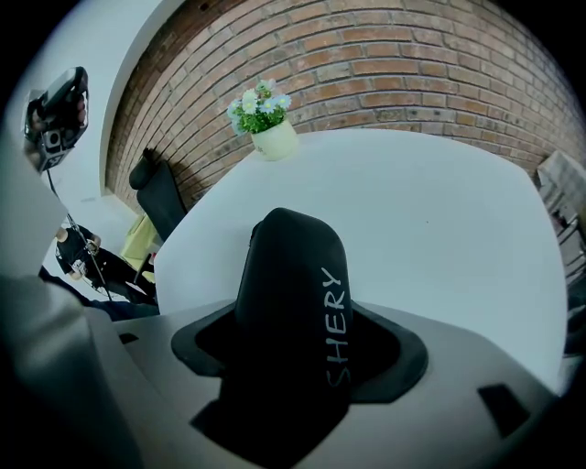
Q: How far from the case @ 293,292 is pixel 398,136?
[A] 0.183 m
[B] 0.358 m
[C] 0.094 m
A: [B]
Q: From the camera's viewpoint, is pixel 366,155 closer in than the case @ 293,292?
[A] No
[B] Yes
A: [A]
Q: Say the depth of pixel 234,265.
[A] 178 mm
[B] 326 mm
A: [A]
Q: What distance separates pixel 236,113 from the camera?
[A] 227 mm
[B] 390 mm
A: [A]
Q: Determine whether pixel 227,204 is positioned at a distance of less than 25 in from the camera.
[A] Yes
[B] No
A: [A]
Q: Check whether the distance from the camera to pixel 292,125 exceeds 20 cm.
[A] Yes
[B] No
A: [A]
